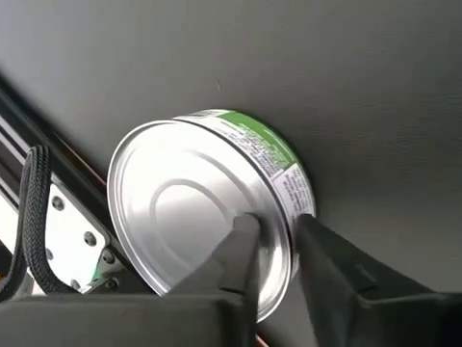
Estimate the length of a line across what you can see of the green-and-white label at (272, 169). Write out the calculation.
Real size ≈ 5.2 cm
Endpoints: (212, 110), (314, 210)
Size in the image = √((314 − 212)² + (210 − 110)²) = 143 px
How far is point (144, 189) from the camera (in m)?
0.118
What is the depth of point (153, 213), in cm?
12.1
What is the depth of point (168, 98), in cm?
13.6
